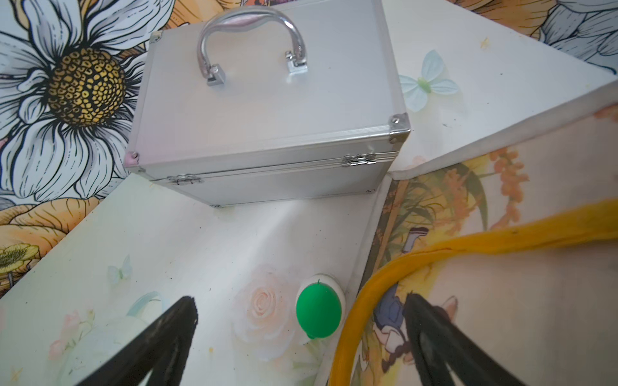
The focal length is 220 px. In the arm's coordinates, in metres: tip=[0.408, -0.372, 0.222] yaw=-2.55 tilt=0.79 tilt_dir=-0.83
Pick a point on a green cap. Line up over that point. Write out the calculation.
Green cap: at (319, 315)
Spot straight below the gripper: (320, 284)
Error right in the image ≈ -0.002 m
Error up in the image ≈ -0.024 m
Image right, in the arm's axes = (cos(yaw), sin(yaw)) = (cos(-2.55), sin(-2.55)) = (-0.830, -0.558)
Image up, in the arm's axes = (-sin(yaw), cos(yaw)) = (0.558, -0.830)
Move = error right * image right + error up * image up = -0.002 * (-0.830, -0.558) + (-0.024) * (0.558, -0.830) = (-0.012, 0.021) m
Target = tip + move = (0.408, -0.372) + (-0.012, 0.021) = (0.396, -0.351) m
Distance to move = sqrt((-0.012)^2 + 0.021^2) = 0.024 m
Already lined up (within 0.02 m)? 0.024 >= 0.02, so no
